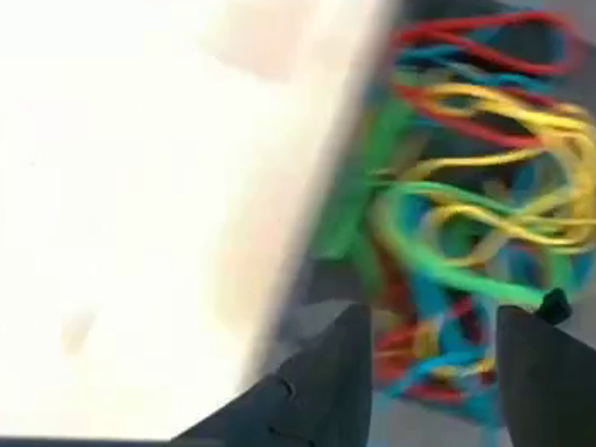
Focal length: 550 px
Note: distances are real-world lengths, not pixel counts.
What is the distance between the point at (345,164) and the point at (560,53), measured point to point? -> About 9.6 cm
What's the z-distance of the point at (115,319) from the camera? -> About 23.4 cm
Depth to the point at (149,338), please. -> About 23.4 cm
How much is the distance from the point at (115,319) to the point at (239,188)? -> About 7.3 cm
